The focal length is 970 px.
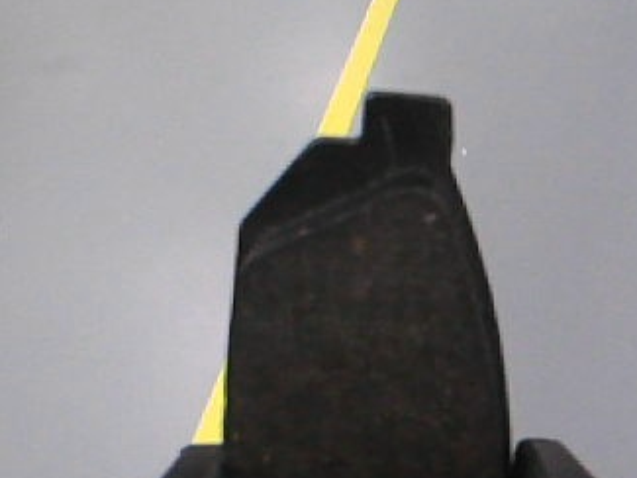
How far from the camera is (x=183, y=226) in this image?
164.5cm

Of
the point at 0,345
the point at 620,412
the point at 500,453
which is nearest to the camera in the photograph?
the point at 500,453

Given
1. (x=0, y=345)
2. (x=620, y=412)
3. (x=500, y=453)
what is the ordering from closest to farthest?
1. (x=500, y=453)
2. (x=620, y=412)
3. (x=0, y=345)

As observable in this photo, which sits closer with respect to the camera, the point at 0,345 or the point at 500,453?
the point at 500,453

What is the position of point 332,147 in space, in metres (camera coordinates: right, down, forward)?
(0.002, -0.012, 0.124)

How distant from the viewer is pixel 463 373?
97 millimetres

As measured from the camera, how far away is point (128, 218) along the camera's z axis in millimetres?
1658

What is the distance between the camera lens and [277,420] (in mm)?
121

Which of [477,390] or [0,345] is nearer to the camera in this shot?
[477,390]

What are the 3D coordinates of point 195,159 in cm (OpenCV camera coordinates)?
(-22.3, -14.4, 178.4)

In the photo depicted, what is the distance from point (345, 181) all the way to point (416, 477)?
3.8cm

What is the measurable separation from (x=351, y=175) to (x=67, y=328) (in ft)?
4.615

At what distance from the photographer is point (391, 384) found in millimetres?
119

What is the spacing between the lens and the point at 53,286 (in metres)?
1.585

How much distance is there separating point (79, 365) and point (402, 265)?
1337mm

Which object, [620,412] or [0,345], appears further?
[0,345]

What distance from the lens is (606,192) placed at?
154.2 centimetres

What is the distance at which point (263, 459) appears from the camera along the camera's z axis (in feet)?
0.400

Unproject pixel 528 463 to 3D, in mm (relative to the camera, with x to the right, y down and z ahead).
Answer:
(19, 21, 87)

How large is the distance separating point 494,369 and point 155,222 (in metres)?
1.597

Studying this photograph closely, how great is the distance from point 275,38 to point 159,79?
0.267 meters

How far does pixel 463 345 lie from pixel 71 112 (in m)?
1.967

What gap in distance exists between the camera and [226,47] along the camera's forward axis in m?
2.079
